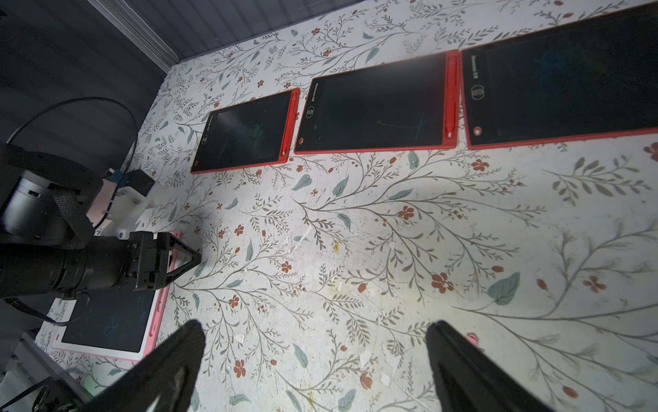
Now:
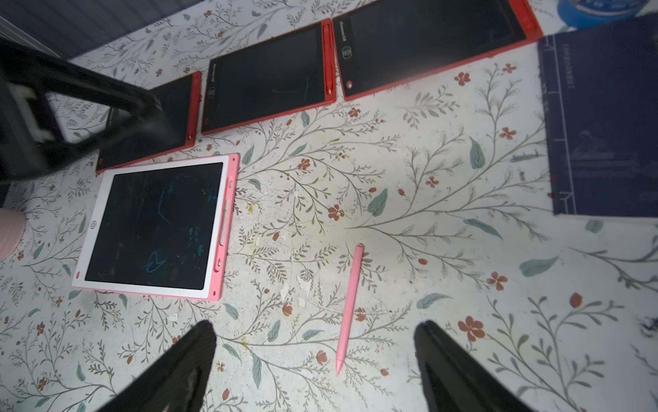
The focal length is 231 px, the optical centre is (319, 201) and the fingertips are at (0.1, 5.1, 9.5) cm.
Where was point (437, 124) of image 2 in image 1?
[610, 207]
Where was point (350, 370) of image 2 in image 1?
out of view
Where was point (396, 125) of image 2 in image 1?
[541, 194]
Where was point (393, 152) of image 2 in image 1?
[533, 228]
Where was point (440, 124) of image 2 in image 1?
[615, 207]
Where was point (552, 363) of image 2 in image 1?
out of view
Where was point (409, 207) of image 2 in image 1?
[552, 308]
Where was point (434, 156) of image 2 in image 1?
[600, 248]
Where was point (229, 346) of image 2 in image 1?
[293, 395]
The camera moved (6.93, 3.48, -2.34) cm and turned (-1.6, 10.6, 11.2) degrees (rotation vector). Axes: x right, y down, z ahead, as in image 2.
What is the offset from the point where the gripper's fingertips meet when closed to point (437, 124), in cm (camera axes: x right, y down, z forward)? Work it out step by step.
Same point in image 1: (610, 207)
Lens distortion: small
Without the rotation = (610, 207) rotated by (1.6, -10.6, -11.2) degrees = (516, 157)
Shift in x = 516 − 437 = 79 px
Pixels from centre = 516 − 319 = 197 px
Depth = (focal length × move right − pixels from centre × move ahead) / shift = (231 × 6.93 − 197 × (-2.34)) / 79 = (1600.83 − (-460.98)) / 79 = 2061.81 / 79 = 26.1 cm
Right of the camera ≈ 13.5 cm
Down from the camera ≈ -8.1 cm
Offset = (right, down, depth) − fingertips = (13.5, -8.1, 26.1) − (0.1, 5.1, 9.5) = (13.4, -13.2, 16.6) cm
Would closing now pinch that exact spot? no
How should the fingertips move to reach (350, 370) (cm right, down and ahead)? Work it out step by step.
Same point in image 1: out of view, so can't triangulate
Depth ≈ 22.5 cm
Right of the camera ≈ 3.1 cm
Down from the camera ≈ 15.4 cm
Offset = (right, down, depth) − fingertips = (3.1, 15.4, 22.5) − (0.1, 5.1, 9.5) = (3.0, 10.3, 13.0) cm
Would closing now pinch that exact spot? no
